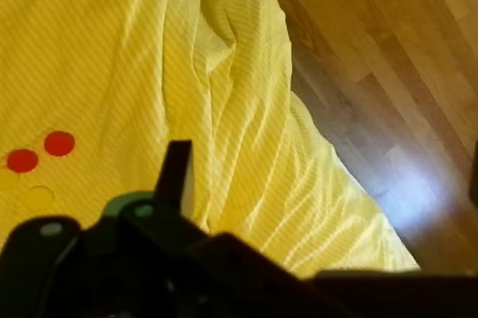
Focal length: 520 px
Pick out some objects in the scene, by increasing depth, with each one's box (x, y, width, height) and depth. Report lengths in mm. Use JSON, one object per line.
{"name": "red round disc", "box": [44, 131, 31, 26], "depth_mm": 588}
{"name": "red round disc", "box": [6, 149, 32, 25], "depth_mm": 588}
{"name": "yellow round disc", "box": [26, 186, 29, 24], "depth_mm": 614}

